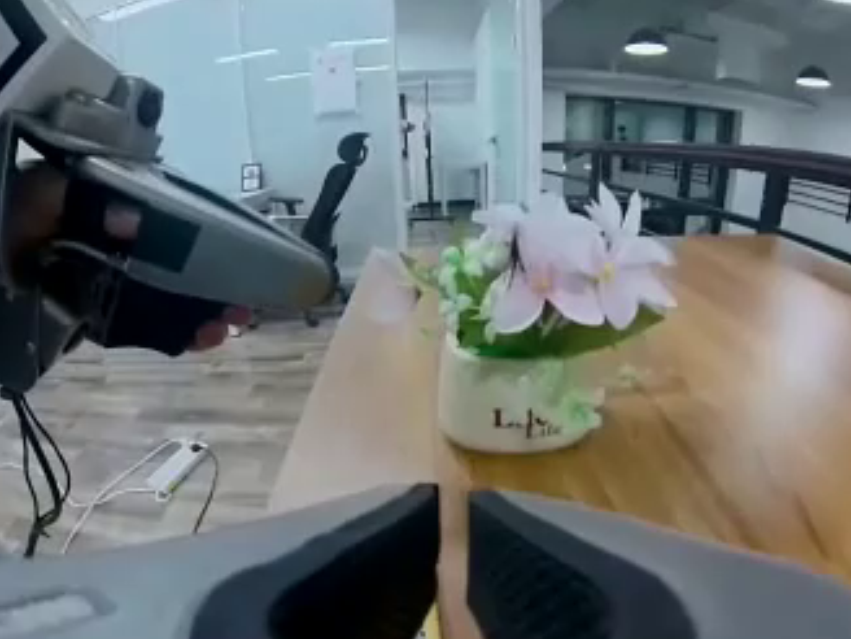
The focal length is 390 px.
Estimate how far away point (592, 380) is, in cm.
25.7
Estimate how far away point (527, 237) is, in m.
0.200
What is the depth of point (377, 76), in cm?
265.2
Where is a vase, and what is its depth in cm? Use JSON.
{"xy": [517, 409], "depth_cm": 25.8}
